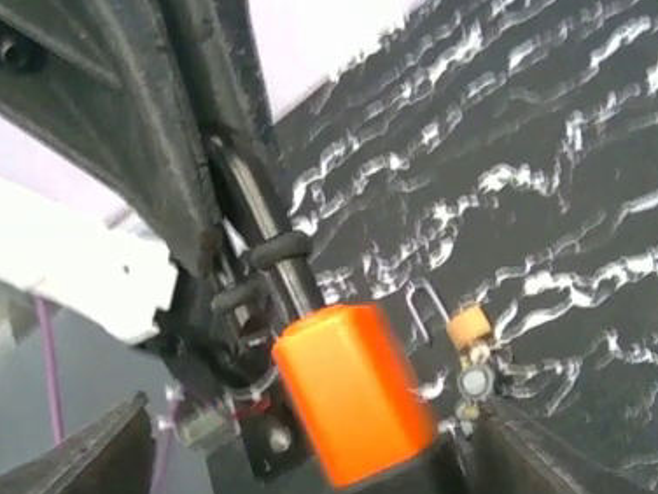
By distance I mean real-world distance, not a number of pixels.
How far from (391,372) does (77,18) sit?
94 millimetres

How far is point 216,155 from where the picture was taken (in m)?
0.136

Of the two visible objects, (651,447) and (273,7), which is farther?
(273,7)

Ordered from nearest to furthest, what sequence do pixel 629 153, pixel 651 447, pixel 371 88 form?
pixel 651 447 < pixel 629 153 < pixel 371 88

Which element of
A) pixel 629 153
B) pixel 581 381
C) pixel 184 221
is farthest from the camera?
pixel 629 153

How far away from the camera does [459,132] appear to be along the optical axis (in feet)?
2.194

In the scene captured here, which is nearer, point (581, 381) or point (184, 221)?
point (184, 221)

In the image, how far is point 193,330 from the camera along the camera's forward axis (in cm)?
53.7

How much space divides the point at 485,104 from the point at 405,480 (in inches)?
23.33

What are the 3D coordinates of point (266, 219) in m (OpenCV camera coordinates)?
(-0.011, -0.005, 0.134)

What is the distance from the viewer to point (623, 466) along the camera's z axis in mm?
457

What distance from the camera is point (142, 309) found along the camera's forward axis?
522 mm

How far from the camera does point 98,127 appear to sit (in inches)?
6.28

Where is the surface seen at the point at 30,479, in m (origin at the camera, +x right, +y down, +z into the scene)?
(-0.040, 0.031, 0.098)

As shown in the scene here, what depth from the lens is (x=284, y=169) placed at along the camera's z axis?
0.773 meters

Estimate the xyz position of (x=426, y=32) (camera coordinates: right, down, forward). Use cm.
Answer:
(9.4, -20.6, 75.7)

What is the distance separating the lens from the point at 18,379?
2.805ft

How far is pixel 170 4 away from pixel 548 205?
0.486 m

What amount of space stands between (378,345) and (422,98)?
0.619m

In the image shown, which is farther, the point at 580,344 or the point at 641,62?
the point at 641,62

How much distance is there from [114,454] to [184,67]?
0.068 m

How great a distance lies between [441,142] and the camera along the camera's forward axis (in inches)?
26.56

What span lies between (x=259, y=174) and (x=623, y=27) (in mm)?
575
